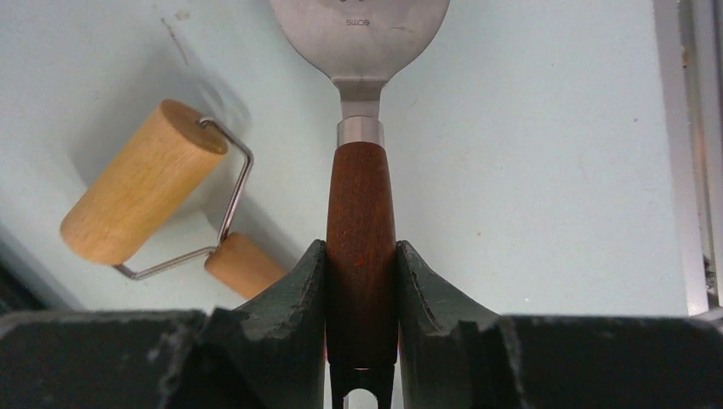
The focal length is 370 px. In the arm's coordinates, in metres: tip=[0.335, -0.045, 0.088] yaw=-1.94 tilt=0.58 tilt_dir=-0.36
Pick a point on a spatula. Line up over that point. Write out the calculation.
Spatula: pixel (361, 195)
Where the gripper would land: (362, 249)
Offset right in the image: about -0.001 m
Offset up in the image: about 0.027 m
Image right, in the arm's axes = (cos(yaw), sin(yaw)) = (cos(-1.94), sin(-1.94)) = (-0.361, -0.933)
Image up, in the arm's axes = (-sin(yaw), cos(yaw)) = (0.933, -0.361)
Move = offset right * image right + offset up * image up = -0.001 * (-0.361, -0.933) + 0.027 * (0.933, -0.361) = (0.026, -0.009) m
Target = tip + move = (0.335, -0.045) + (0.026, -0.009) = (0.361, -0.054) m
Length of the move = sqrt(0.026^2 + (-0.009)^2) = 0.028 m
Lined up before the move (within 0.02 m)? 0.028 >= 0.02, so no
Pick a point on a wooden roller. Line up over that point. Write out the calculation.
Wooden roller: pixel (141, 181)
Where the gripper would land: (362, 249)
Offset right in the image: about -0.112 m
Offset up in the image: about 0.020 m
Image right, in the arm's axes = (cos(yaw), sin(yaw)) = (cos(-1.94), sin(-1.94)) = (-0.361, -0.933)
Image up, in the arm's axes = (-sin(yaw), cos(yaw)) = (0.933, -0.361)
Move = offset right * image right + offset up * image up = -0.112 * (-0.361, -0.933) + 0.020 * (0.933, -0.361) = (0.059, 0.097) m
Target = tip + move = (0.335, -0.045) + (0.059, 0.097) = (0.394, 0.052) m
Length of the move = sqrt(0.059^2 + 0.097^2) = 0.114 m
Lined up before the move (within 0.02 m)? 0.114 >= 0.02, so no
